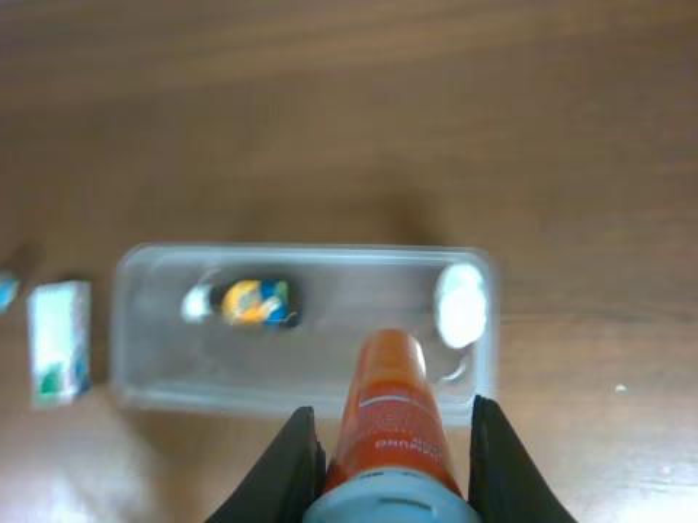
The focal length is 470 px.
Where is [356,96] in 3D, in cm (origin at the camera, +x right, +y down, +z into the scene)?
(0.9, -17.1, 48.8)

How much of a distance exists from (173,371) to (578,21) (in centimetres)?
54.3

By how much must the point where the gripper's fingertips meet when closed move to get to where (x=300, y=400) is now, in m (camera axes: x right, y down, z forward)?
(-0.053, 0.107, 0.388)

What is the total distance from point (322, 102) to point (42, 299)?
0.376 m

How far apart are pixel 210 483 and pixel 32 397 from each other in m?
0.243

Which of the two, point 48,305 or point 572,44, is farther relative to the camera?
point 48,305

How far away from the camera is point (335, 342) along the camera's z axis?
18.78 inches

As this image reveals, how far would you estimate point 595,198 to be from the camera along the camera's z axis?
42.4cm

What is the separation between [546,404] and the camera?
16.79 inches

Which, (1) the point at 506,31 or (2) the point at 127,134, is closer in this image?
(1) the point at 506,31

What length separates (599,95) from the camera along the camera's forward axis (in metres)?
0.428

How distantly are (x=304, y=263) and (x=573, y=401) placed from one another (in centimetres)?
28.8

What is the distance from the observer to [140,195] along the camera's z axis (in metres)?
0.546

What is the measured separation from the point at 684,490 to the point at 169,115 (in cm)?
63.4

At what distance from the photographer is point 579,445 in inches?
16.44

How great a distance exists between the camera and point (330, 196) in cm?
48.6

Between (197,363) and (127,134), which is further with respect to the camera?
(127,134)

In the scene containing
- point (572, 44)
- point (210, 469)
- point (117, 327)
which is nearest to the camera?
point (572, 44)

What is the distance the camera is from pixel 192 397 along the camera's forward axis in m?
0.512

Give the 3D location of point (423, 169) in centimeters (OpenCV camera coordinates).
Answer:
(7.5, -9.1, 46.4)

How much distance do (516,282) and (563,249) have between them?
5.2 cm

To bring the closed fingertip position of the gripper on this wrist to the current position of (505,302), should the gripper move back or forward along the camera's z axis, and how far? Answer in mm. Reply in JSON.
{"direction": "forward", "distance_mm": 345}

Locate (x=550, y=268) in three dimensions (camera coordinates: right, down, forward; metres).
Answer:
(0.188, 0.006, 0.431)

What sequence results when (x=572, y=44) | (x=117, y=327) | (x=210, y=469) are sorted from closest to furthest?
(x=572, y=44) < (x=210, y=469) < (x=117, y=327)

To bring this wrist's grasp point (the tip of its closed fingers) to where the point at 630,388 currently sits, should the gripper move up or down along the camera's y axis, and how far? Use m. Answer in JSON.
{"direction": "down", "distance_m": 0.080}

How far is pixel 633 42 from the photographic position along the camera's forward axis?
1.389ft

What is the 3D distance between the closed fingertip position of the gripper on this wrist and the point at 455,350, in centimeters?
37.0
